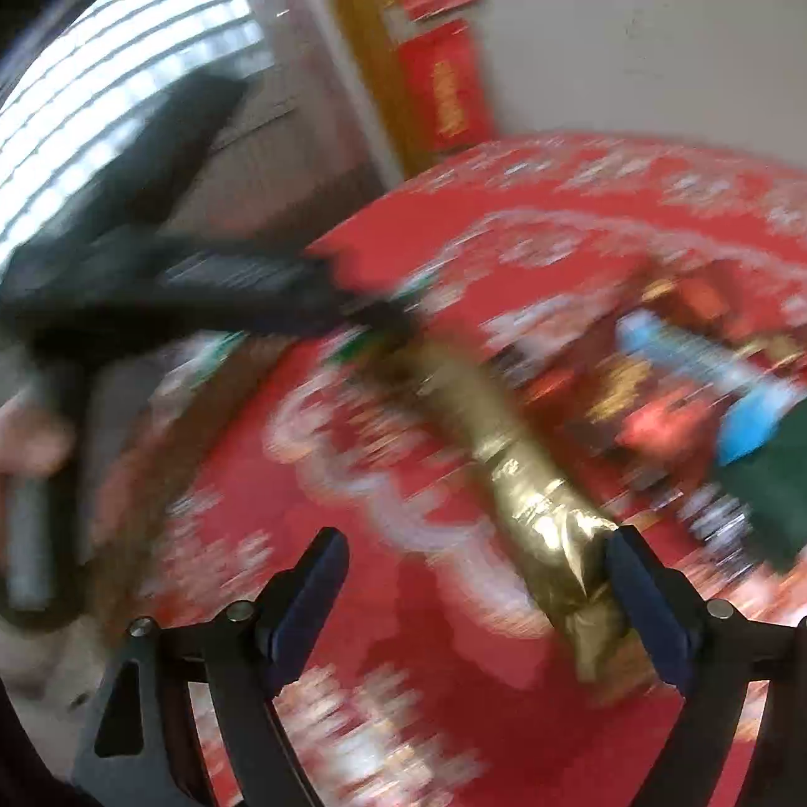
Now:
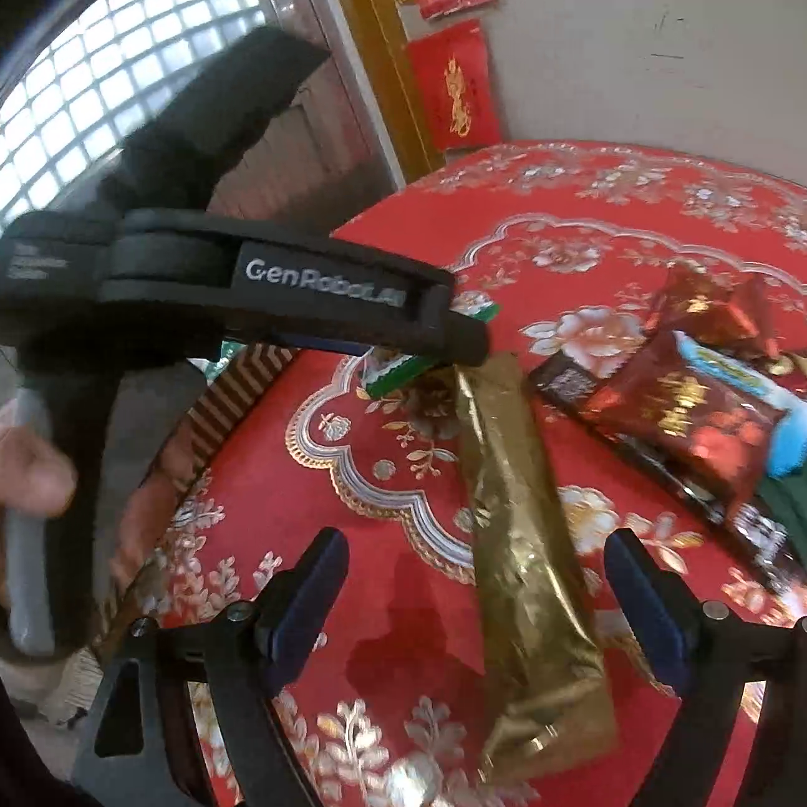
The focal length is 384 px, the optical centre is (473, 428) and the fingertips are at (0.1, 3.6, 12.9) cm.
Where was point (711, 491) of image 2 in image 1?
[656, 476]
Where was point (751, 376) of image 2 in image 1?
[709, 360]
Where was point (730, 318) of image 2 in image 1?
[691, 302]
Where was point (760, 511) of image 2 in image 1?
[713, 498]
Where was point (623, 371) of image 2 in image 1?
[566, 357]
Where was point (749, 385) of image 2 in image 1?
[704, 368]
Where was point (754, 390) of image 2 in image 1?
[708, 373]
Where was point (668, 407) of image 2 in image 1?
[606, 391]
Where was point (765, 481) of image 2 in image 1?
[715, 466]
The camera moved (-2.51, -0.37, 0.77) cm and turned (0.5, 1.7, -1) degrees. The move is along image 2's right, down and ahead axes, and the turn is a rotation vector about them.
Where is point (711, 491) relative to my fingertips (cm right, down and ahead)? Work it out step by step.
Match in image 1: (656, 476)
Lens distortion: too large to triangulate
Estimated depth ≈ 11.8 cm
Right of the camera ≈ 8.6 cm
Down from the camera ≈ 2.2 cm
From the fingertips = (right, down, depth) - fingertips = (8.6, 2.2, 11.8) - (0.1, 3.6, 12.9) = (8.5, -1.4, -1.1) cm
If I closed now, would that point be between the fingertips? no
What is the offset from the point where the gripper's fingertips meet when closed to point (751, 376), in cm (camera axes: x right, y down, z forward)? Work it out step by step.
Match in image 1: (709, 360)
Lens distortion: too large to triangulate
Estimated depth ≈ 13.6 cm
Right of the camera ≈ 12.3 cm
Down from the camera ≈ -2.3 cm
From the fingertips = (right, down, depth) - fingertips = (12.3, -2.3, 13.6) - (0.1, 3.6, 12.9) = (12.2, -5.9, 0.7) cm
If I closed now, would that point be between the fingertips? no
